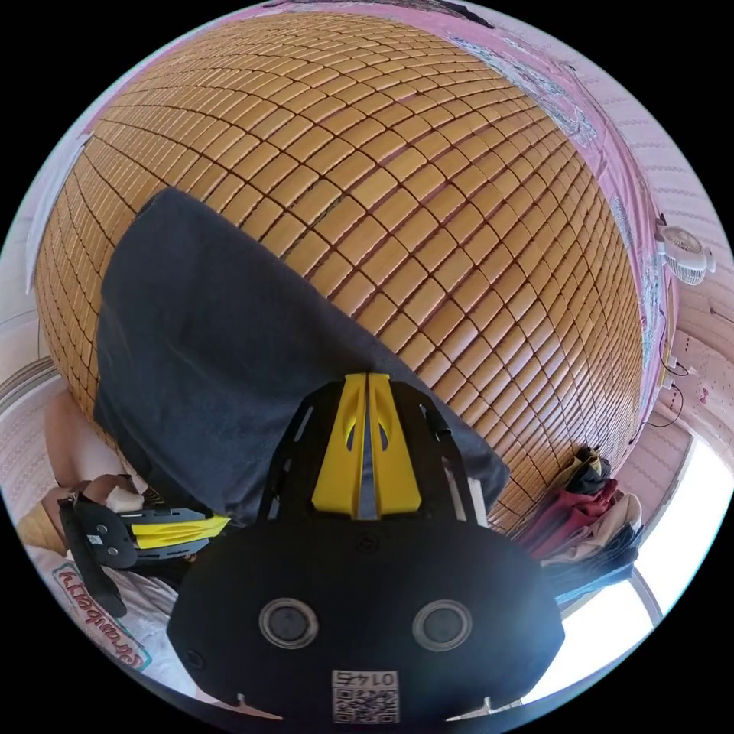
Operator: At what distance from the camera does point (257, 442) appear? Answer in cm.
Robot: 16.0 centimeters
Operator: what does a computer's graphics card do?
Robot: It processes and renders the images that get shown on the screen.
Operator: depth of point (520, 388)
Answer in cm.
Robot: 19.1 centimeters
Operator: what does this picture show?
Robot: It's a fisheye view of a gripper above a dark cloth lying on a tan tiled mat, with a second gripper off to the left.
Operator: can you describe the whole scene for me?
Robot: A black gripper with a printed code label reaches over a bed covered with a mat of tan tiles, where a dark grey cloth is spread out. A second similar gripper is at the lower left beside a person, and a pile of clothes or fabric sits at the right. There's also a small white fan near the pink bedding at the right edge.
Operator: What's the distance to the bamboo mat at (427, 198) from the camera position? Answer in cm.
Robot: 12.6 centimeters
Operator: From the camera's point of view, is point (537, 428) more than 50 centimeters away? True or false?
Robot: False
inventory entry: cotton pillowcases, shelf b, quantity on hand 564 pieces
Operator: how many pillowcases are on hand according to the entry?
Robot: The entry lists 564 pieces on hand.
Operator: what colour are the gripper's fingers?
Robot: The gripper's fingers are yellow.
